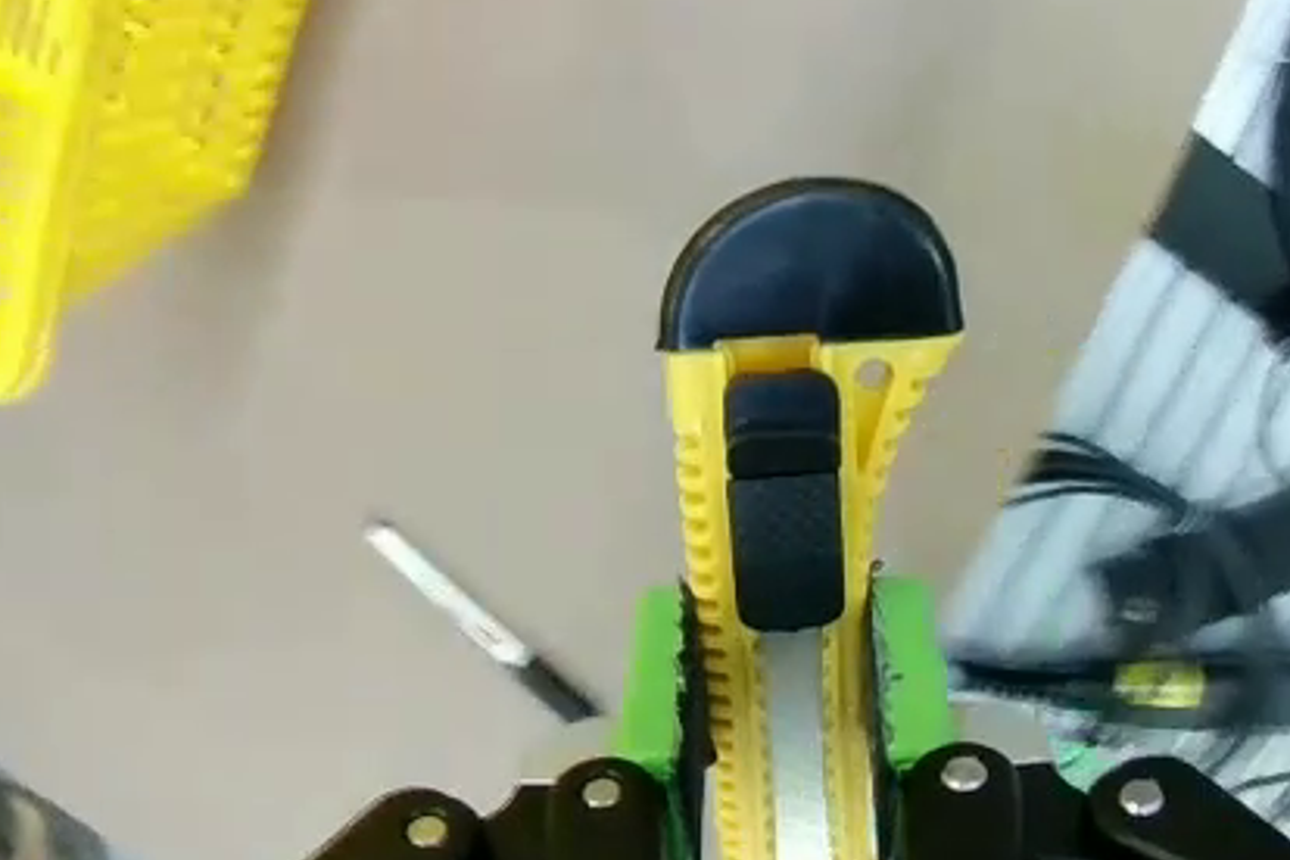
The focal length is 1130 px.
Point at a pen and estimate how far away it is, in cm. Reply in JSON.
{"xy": [487, 634], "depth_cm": 49.6}
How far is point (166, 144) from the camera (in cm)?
35.2
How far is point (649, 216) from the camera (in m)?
0.447
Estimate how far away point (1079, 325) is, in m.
0.439
